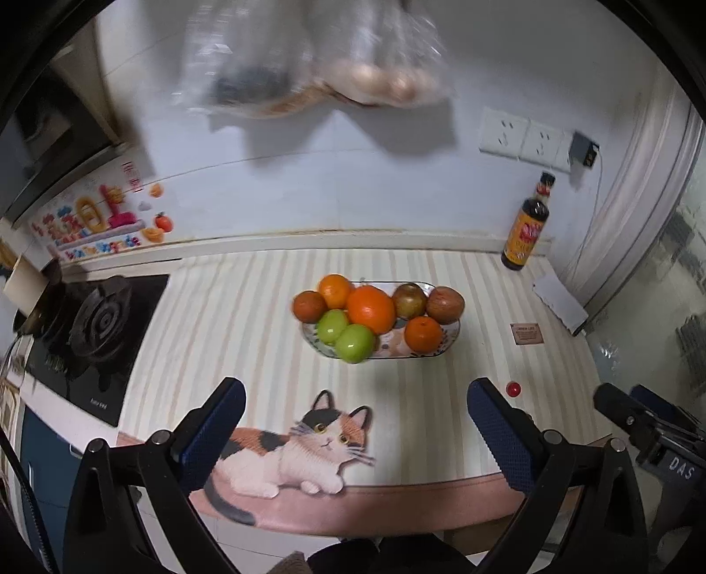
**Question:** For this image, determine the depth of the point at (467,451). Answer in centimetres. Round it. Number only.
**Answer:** 33

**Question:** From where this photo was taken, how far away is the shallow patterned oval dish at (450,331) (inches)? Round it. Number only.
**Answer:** 17

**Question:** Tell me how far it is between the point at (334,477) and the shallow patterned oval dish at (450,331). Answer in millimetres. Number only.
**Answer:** 301

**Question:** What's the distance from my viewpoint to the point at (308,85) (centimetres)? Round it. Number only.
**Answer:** 29

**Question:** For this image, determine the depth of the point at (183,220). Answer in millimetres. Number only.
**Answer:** 524

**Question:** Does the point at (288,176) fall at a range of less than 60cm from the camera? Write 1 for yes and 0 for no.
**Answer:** 1

